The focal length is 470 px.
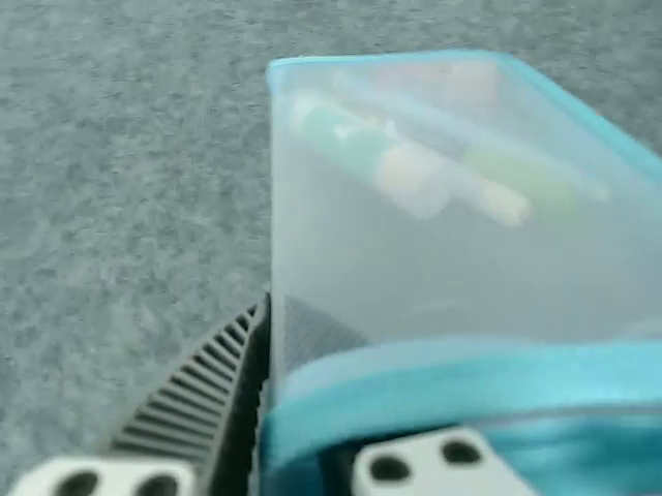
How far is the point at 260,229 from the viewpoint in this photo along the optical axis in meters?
0.210

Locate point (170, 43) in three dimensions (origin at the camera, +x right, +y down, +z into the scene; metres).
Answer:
(-0.090, -0.117, 0.265)

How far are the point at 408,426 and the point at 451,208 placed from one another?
11.6cm

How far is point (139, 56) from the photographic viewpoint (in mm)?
260

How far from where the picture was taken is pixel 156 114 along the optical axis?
0.240m

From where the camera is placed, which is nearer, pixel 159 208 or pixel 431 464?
pixel 431 464

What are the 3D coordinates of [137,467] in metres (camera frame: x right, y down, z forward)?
(-0.027, 0.031, 0.066)

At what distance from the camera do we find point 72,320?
191mm

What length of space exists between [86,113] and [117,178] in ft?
0.154

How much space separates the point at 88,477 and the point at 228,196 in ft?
0.536

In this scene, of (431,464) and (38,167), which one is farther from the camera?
(38,167)

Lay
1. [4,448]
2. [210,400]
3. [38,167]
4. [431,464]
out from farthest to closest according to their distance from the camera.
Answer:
[38,167], [4,448], [210,400], [431,464]

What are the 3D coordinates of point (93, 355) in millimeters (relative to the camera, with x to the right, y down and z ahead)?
(-93, 42, 185)

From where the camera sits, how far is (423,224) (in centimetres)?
17.2

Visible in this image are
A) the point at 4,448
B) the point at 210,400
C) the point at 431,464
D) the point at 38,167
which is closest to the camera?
the point at 431,464

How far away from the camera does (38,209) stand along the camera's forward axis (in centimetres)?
21.3

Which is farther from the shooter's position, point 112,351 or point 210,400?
point 112,351

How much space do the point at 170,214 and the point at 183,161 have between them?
0.030 meters

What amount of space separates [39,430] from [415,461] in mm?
166

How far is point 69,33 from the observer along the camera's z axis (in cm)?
26.7

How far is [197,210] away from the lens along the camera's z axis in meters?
0.214

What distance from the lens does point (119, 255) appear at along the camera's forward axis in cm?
20.3

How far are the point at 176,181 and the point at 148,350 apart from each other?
0.080 m
